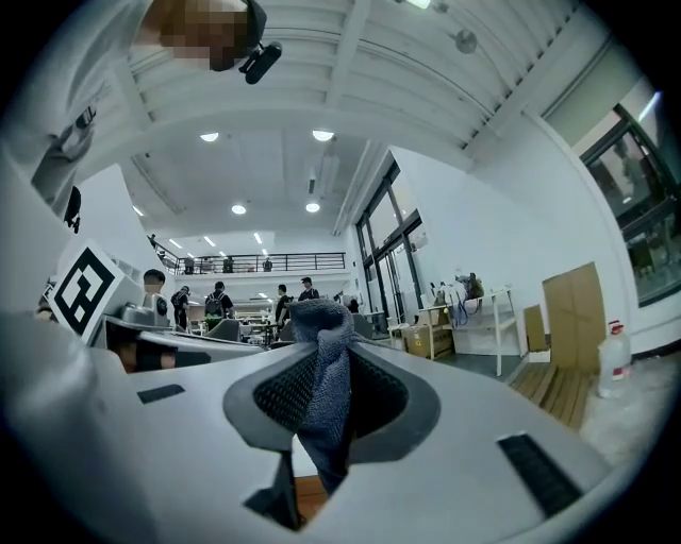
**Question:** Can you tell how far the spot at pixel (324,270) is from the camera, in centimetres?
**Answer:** 640.9 centimetres

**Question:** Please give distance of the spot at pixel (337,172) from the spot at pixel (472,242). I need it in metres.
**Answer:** 4.444 metres

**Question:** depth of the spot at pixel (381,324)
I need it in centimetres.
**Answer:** 453.2 centimetres

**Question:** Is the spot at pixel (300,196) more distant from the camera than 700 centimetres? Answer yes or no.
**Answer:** no

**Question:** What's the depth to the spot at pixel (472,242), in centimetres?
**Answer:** 181.2 centimetres

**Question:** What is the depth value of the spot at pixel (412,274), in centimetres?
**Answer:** 341.4 centimetres

